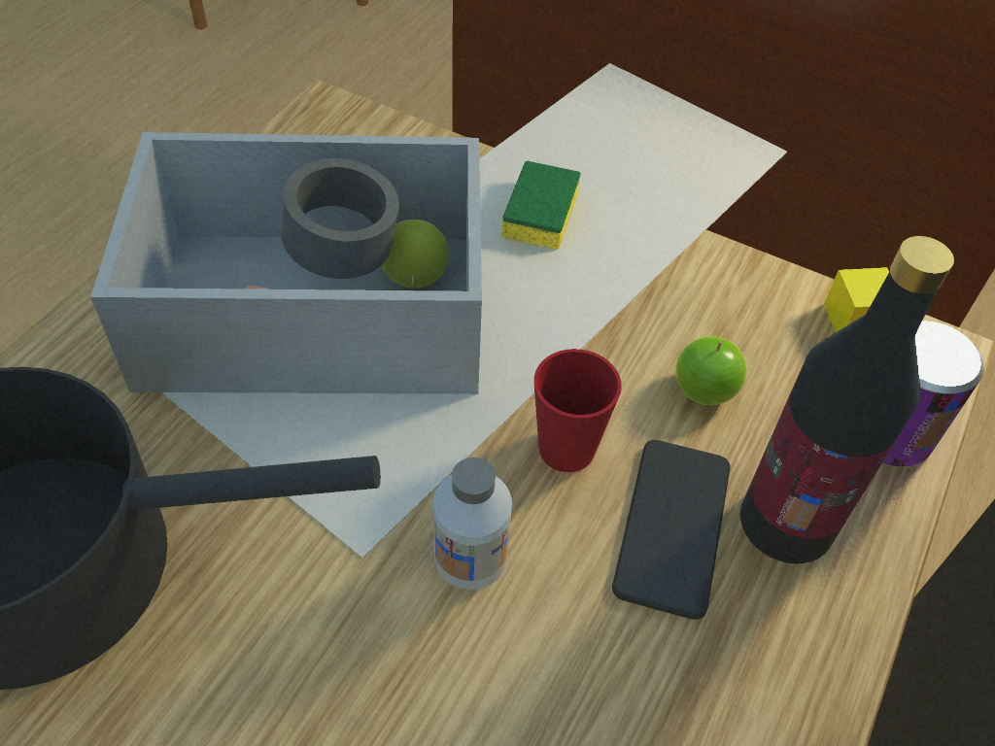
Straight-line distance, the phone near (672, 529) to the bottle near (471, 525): 184mm.
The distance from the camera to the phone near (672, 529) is 786mm.
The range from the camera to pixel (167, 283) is 934mm.
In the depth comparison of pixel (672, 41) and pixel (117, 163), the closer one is pixel (672, 41).
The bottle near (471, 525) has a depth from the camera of 691mm.
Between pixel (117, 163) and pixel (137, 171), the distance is 1242mm.
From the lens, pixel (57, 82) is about 2145mm away.
